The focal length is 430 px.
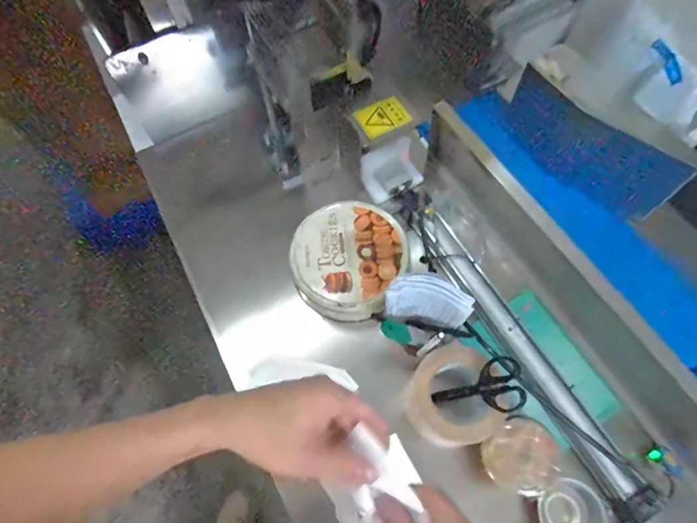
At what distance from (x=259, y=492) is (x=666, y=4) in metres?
1.74

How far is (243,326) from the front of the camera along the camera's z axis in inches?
36.92

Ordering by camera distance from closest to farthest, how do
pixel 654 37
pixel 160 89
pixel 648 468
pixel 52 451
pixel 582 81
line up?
pixel 52 451
pixel 648 468
pixel 160 89
pixel 654 37
pixel 582 81

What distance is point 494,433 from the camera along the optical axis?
1.736 ft

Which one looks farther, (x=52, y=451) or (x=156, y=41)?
(x=156, y=41)

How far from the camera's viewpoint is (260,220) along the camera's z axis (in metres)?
0.85

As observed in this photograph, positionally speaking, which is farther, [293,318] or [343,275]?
[293,318]

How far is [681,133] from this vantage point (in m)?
1.31

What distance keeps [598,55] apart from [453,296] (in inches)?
55.52

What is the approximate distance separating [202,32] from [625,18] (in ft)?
4.51

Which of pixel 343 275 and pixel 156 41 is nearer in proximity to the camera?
pixel 343 275

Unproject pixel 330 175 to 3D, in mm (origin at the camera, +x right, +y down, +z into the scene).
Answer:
(-36, -169, 844)

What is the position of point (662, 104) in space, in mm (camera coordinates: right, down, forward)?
(979, -490, 1340)

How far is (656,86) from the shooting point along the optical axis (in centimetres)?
133.4

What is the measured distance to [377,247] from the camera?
686mm

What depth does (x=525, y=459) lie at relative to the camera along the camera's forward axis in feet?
1.71

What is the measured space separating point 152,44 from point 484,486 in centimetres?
87.4

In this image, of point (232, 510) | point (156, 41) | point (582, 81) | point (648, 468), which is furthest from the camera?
point (582, 81)

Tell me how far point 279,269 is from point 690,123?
4.301 ft

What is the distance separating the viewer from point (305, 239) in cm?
67.9

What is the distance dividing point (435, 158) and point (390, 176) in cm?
8.7

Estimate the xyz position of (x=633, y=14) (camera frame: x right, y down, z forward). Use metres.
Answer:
(0.919, -0.797, 1.385)

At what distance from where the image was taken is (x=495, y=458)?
52.4 centimetres
